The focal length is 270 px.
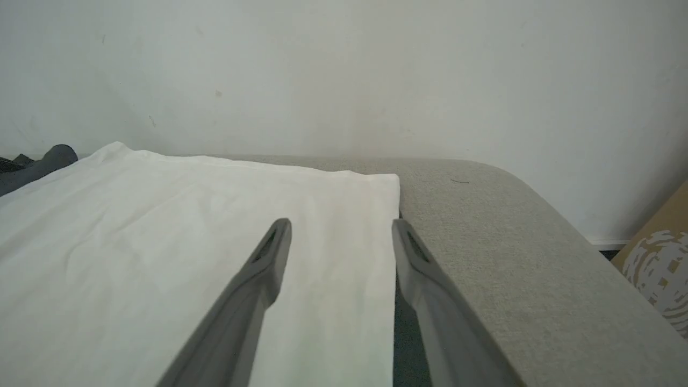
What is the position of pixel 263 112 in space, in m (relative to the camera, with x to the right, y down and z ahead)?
(-0.131, -0.130, 0.434)

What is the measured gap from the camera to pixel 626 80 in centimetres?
41.1

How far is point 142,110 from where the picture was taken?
1.392ft

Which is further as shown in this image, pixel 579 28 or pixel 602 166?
pixel 602 166

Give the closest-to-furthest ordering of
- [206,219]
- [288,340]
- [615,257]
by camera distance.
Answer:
[288,340]
[206,219]
[615,257]

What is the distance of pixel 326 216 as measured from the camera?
0.22 metres

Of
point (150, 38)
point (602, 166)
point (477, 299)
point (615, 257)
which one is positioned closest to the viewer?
point (477, 299)

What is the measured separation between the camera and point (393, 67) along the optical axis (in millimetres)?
398

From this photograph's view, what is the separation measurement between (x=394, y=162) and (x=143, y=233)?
274 millimetres

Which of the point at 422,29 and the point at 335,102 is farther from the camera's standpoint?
the point at 335,102

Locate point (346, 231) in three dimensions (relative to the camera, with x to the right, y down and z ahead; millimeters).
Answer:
(3, 32, 210)

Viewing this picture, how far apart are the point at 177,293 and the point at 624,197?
2.780 feet

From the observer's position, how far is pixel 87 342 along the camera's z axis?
0.13m

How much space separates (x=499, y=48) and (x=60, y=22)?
63.0cm

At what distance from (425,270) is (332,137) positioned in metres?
0.40

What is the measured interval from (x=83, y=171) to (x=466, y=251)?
38.3cm

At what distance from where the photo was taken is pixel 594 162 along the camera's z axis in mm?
511

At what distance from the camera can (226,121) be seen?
17.37 inches

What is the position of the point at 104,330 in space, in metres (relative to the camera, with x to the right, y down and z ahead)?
(-0.128, 0.075, 0.136)

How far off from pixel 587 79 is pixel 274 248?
56.5 centimetres

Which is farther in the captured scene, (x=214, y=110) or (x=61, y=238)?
(x=214, y=110)

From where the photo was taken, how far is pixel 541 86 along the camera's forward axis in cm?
41.9

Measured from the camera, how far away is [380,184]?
270 mm
